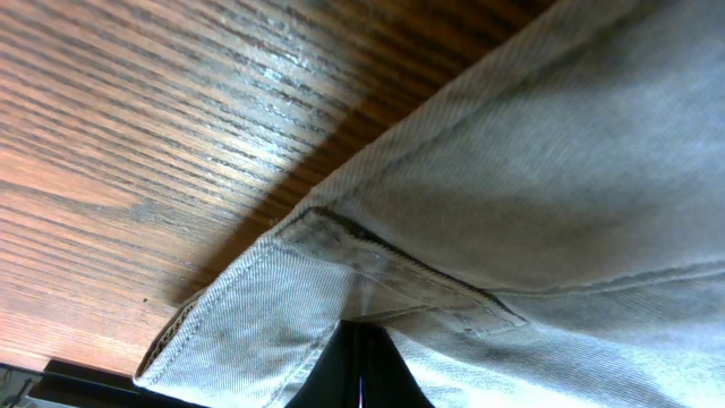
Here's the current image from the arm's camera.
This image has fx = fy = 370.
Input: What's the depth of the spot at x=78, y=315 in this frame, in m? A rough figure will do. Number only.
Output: 0.14
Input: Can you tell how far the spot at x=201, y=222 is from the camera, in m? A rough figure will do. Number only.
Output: 0.08
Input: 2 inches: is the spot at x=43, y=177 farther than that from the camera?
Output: yes
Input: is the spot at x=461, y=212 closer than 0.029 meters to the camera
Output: no
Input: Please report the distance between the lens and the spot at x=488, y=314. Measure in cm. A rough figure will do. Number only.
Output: 8
